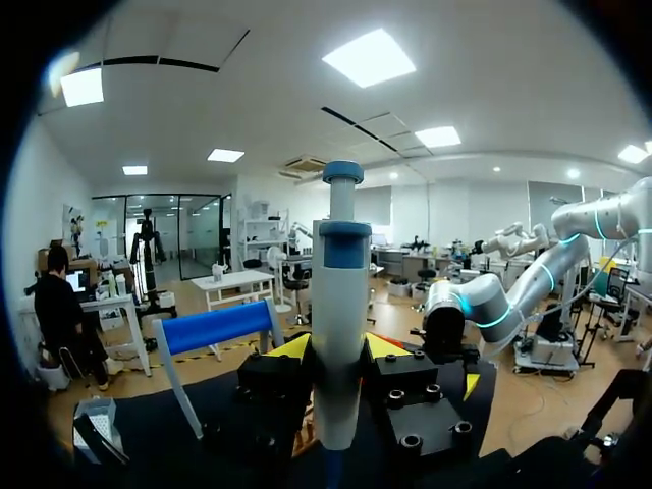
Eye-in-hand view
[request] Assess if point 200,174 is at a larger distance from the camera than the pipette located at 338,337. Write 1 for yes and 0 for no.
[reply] 1
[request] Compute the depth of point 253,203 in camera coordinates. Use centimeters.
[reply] 470.9 cm.
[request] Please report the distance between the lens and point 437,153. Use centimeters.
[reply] 316.2 cm.
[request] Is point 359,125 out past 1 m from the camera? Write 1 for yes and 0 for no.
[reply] 1
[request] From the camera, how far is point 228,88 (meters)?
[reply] 1.448 m.
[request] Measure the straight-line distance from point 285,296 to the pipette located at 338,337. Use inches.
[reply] 159.7 in.
